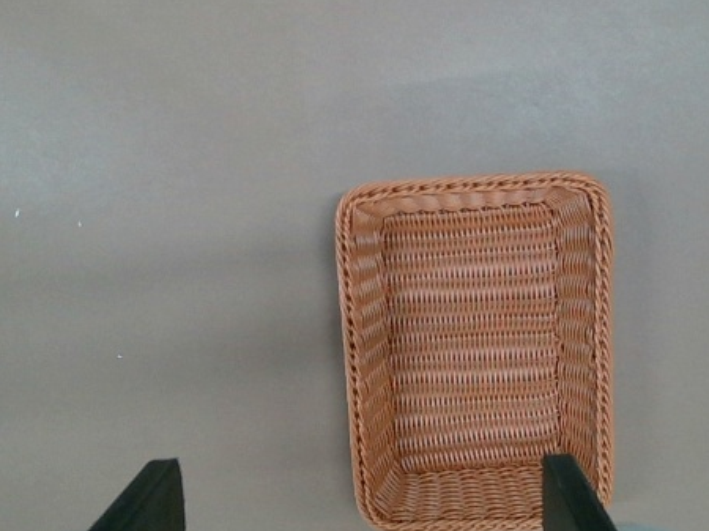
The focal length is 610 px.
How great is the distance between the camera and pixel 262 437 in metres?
0.668

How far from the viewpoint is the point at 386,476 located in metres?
0.628

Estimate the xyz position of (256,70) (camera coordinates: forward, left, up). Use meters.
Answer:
(0.597, 0.095, 0.191)

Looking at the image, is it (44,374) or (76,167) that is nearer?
(76,167)

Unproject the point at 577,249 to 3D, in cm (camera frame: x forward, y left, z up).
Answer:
(55.3, -20.8, 1.5)

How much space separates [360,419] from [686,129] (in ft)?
1.365

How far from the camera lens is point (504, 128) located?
57.3 centimetres

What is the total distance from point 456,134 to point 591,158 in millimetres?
132

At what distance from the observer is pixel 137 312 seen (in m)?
0.662

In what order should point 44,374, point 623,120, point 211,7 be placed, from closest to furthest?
point 623,120, point 211,7, point 44,374

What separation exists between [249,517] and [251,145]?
0.403 meters

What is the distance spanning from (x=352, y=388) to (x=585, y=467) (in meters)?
0.240

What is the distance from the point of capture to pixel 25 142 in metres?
0.645

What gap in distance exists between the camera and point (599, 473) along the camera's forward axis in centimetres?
56.2

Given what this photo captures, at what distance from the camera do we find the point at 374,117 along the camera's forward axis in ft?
1.934

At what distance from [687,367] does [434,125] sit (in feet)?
1.155

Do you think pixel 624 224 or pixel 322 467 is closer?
pixel 624 224

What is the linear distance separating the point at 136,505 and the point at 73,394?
62.3cm

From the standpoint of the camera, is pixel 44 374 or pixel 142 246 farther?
pixel 44 374

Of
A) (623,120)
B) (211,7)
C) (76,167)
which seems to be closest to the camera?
(623,120)

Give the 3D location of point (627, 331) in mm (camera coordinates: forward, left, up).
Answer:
(591, -274, -66)

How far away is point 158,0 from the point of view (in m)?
0.599

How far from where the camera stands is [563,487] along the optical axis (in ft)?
0.422
